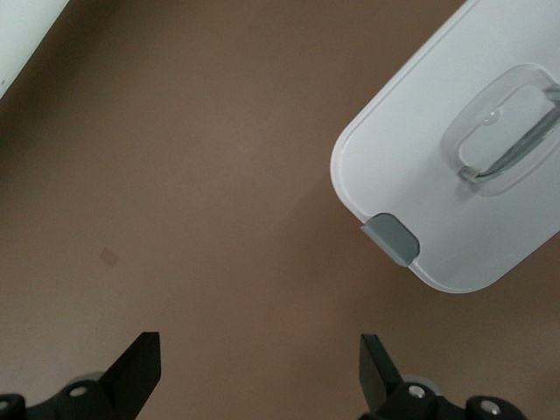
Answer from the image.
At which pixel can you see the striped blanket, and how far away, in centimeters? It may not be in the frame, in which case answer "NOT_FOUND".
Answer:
NOT_FOUND
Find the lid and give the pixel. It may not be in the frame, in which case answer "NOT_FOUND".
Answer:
437,210
